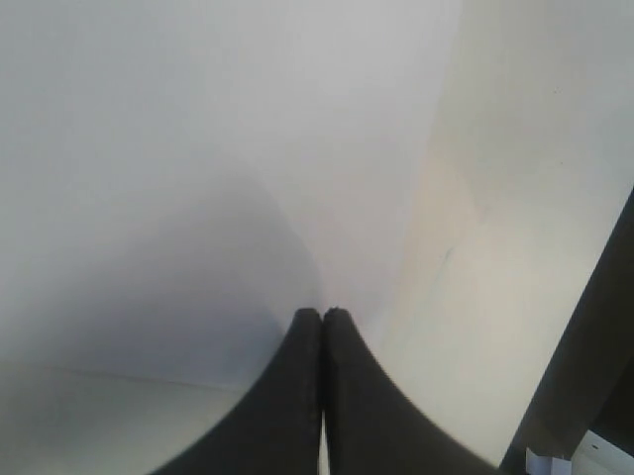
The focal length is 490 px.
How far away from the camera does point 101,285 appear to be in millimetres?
93

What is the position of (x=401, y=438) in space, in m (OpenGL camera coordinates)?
(0.012, -0.031, -0.067)

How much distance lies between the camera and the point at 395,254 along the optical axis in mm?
148

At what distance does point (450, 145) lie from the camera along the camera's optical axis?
166mm

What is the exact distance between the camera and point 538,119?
0.676 ft

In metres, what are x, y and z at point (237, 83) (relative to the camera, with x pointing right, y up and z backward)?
(-0.018, 0.030, -0.112)

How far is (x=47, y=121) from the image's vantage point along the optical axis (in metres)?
0.087

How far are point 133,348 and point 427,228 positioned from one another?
0.097 metres

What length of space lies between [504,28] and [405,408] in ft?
0.530

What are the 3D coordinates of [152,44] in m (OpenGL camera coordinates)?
(-0.033, 0.035, -0.099)

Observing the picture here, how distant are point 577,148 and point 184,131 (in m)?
0.198

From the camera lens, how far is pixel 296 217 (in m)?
0.123

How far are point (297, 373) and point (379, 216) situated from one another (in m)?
0.067

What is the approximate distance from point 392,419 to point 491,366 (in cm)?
12.8

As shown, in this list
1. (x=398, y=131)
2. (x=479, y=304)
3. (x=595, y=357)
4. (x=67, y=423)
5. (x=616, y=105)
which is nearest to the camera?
(x=67, y=423)

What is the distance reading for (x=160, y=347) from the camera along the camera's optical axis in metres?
0.100

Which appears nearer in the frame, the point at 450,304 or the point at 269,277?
the point at 269,277

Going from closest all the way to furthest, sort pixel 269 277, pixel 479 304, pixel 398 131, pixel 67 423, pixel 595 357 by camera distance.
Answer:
pixel 67 423 → pixel 269 277 → pixel 398 131 → pixel 479 304 → pixel 595 357

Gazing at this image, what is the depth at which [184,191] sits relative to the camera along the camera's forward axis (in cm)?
10.3

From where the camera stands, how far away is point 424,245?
157 millimetres

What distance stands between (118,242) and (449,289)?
11.1 cm

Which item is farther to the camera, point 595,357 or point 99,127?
point 595,357
